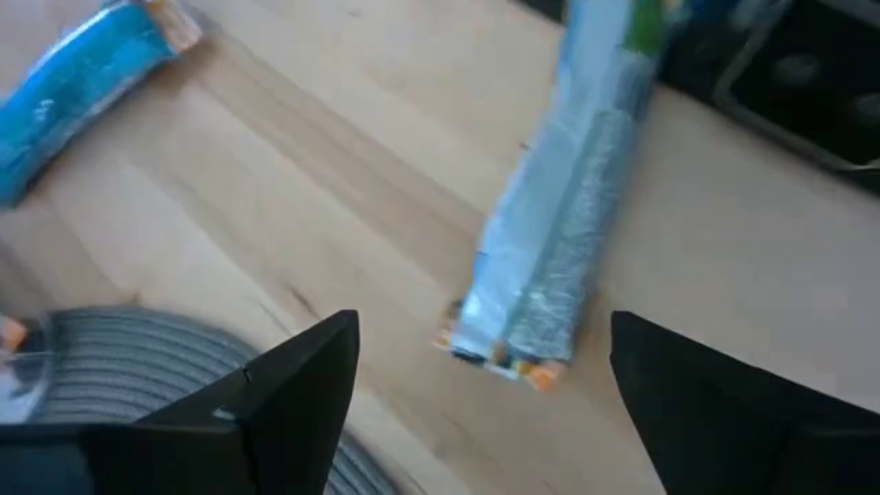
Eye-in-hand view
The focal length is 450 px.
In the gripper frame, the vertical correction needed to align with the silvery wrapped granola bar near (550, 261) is 1.3 cm up.
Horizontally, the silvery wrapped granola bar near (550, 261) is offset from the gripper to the right.
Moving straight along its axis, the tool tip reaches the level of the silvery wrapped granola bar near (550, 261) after 1.3 cm.
